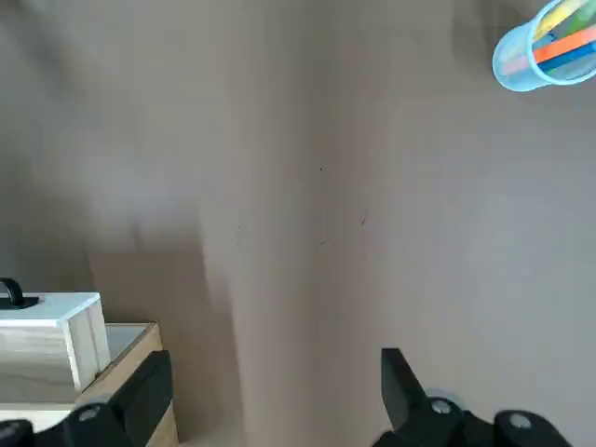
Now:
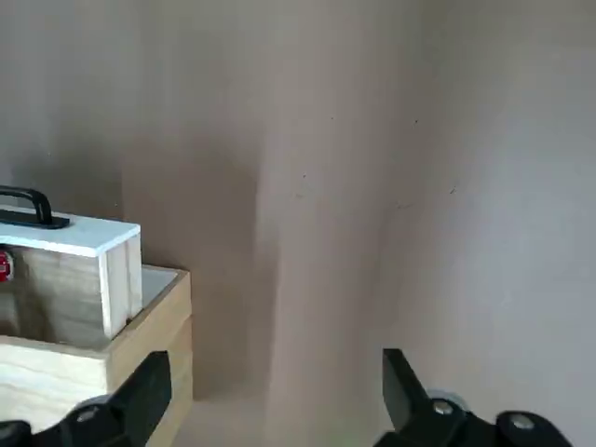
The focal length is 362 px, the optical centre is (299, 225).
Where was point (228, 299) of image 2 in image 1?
[194, 343]
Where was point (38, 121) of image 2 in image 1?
[11, 215]
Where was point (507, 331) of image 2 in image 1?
[438, 333]
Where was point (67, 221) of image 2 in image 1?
[36, 299]
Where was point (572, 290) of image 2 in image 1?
[482, 288]
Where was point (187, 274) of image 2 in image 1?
[155, 325]
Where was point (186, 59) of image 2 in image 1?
[125, 148]
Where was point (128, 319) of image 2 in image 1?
[97, 373]
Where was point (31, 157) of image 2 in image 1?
[8, 246]
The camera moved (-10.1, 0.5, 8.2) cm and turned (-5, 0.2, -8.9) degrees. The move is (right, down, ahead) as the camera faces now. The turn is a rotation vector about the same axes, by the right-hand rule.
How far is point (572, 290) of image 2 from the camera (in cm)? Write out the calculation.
Match in image 1: (482, 288)
Lens distortion: small
Without the rotation = (482, 288) rotated by (5, -0.2, 8.9) degrees = (468, 283)
Parallax in x = 468 - 572 = -104 px
Pixels from centre = 468 - 299 = 169 px
Depth = (focal length * move right - pixels from centre * move ahead) / parallax = (362 * (-10.1) - 169 * 8.2) / (-104) = (-3656.2 - 1385.8) / (-104) = -5042 / (-104) = 48.5 cm
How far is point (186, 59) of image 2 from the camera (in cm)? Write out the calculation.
Match in image 1: (125, 148)
Lens distortion: small
Without the rotation = (125, 148) rotated by (5, -0.2, 8.9) degrees = (136, 87)
Parallax in x = 136 - 186 = -50 px
Pixels from centre = 136 - 299 = -163 px
Depth = (focal length * move right - pixels from centre * move ahead) / parallax = (362 * (-10.1) - (-163) * 8.2) / (-50) = (-3656.2 - (-1336.6)) / (-50) = -2319.6 / (-50) = 46.4 cm
